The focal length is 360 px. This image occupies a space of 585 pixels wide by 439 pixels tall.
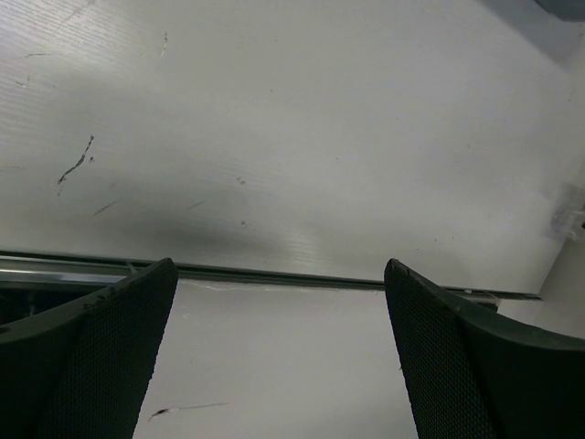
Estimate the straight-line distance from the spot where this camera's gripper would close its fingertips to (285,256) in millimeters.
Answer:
216

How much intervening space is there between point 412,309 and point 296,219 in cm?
24.8

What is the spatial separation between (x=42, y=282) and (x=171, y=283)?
0.581 ft

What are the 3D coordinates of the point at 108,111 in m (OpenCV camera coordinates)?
(-0.126, -0.077, 0.244)

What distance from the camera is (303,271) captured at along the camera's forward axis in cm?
38.4

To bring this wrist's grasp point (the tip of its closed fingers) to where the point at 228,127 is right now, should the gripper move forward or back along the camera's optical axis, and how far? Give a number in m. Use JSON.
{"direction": "forward", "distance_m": 0.140}

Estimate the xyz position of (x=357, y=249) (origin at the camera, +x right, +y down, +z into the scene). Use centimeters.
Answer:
(7.5, 3.0, 41.2)

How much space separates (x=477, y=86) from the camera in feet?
1.371

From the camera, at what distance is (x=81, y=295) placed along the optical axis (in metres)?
0.270

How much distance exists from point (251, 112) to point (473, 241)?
399 mm

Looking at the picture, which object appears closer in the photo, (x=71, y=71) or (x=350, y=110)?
(x=71, y=71)

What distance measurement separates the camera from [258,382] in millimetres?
406

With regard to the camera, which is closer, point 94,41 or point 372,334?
point 94,41

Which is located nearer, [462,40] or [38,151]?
[38,151]

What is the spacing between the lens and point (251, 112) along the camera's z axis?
11.59 inches

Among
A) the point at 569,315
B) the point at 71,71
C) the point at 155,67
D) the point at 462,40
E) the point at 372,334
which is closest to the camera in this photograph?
the point at 71,71

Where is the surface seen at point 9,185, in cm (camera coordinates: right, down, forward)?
(-18.5, -2.5, 23.2)

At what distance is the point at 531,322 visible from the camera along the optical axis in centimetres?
73.8

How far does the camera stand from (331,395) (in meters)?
0.484

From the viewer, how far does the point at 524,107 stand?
0.476m

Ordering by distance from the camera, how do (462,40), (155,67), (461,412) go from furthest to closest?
(462,40) → (155,67) → (461,412)

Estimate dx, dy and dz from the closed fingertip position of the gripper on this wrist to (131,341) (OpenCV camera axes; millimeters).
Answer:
(-42, 19, -43)

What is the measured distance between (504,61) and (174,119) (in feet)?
1.292

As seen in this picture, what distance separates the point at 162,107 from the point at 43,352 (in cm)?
22.4

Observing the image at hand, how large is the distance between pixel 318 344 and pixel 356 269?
10.2cm

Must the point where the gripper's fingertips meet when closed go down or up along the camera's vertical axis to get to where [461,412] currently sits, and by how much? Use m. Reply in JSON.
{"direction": "down", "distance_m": 0.026}

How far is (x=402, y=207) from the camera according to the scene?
0.426 meters
